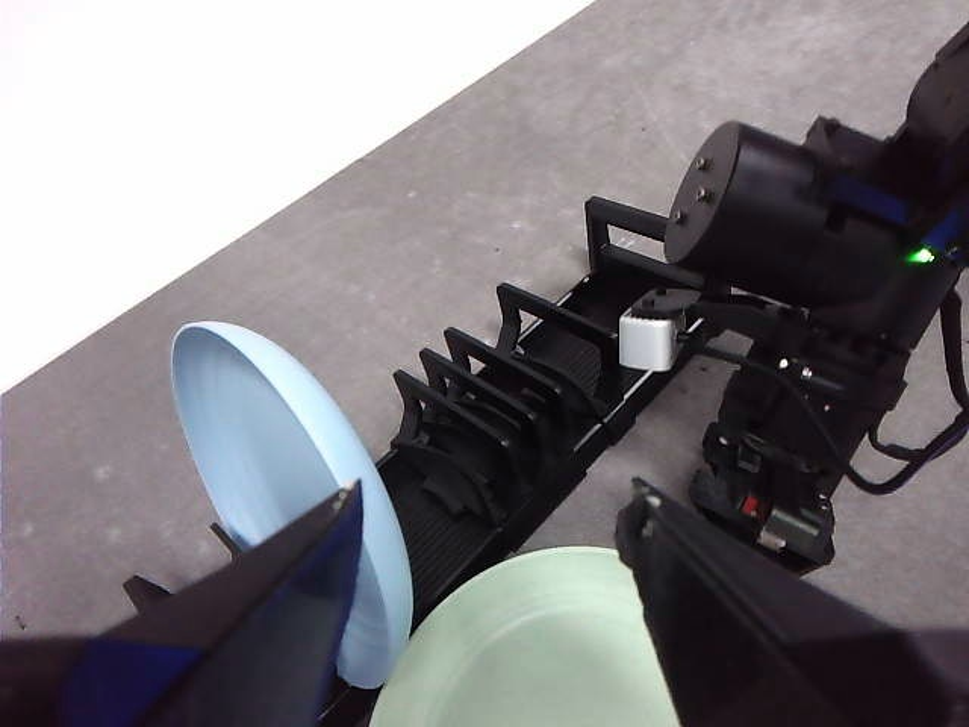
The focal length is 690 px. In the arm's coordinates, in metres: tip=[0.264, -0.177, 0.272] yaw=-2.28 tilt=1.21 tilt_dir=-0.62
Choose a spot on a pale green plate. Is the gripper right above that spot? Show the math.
Pale green plate: pixel (530, 636)
Going straight down, the gripper lands: below the image
Error right in the image ≈ -0.047 m
Error up in the image ≈ 0.106 m
Image right, in the arm's axes = (cos(yaw), sin(yaw)) = (cos(-2.28), sin(-2.28)) = (-0.651, -0.759)
Image up, in the arm's axes = (-sin(yaw), cos(yaw)) = (0.759, -0.651)
Move = error right × image right + error up × image up = -0.047 × (-0.651, -0.759) + 0.106 × (0.759, -0.651) = (0.111, -0.033) m
New position = tip + move = (0.264, -0.177) + (0.111, -0.033) = (0.375, -0.210) m
Length of the move = √(0.111² + (-0.033)²) = 0.116 m
Lined up (within 0.02 m)? 0.116 ≥ 0.02, so no
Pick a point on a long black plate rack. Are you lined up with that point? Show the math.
Long black plate rack: pixel (515, 379)
Going straight down, the gripper lands: below the image
Error right in the image ≈ -0.033 m
Error up in the image ≈ 0.229 m
Image right, in the arm's axes = (cos(yaw), sin(yaw)) = (cos(-2.28), sin(-2.28)) = (-0.651, -0.759)
Image up, in the arm's axes = (-sin(yaw), cos(yaw)) = (0.759, -0.651)
Move = error right × image right + error up × image up = -0.033 × (-0.651, -0.759) + 0.229 × (0.759, -0.651) = (0.195, -0.124) m
New position = tip + move = (0.264, -0.177) + (0.195, -0.124) = (0.459, -0.301) m
Length of the move = √(0.195² + (-0.124)²) = 0.231 m
Lined up (within 0.02 m)? 0.231 ≥ 0.02, so no
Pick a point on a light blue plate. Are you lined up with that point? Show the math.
Light blue plate: pixel (280, 455)
Going straight down, the gripper lands: below the image
Error right in the image ≈ -0.163 m
Error up in the image ≈ 0.174 m
Image right, in the arm's axes = (cos(yaw), sin(yaw)) = (cos(-2.28), sin(-2.28)) = (-0.651, -0.759)
Image up, in the arm's axes = (-sin(yaw), cos(yaw)) = (0.759, -0.651)
Move = error right × image right + error up × image up = -0.163 × (-0.651, -0.759) + 0.174 × (0.759, -0.651) = (0.238, 0.010) m
New position = tip + move = (0.264, -0.177) + (0.238, 0.010) = (0.502, -0.167) m
Length of the move = √(0.238² + 0.010²) = 0.238 m
Lined up (within 0.02 m)? 0.238 ≥ 0.02, so no
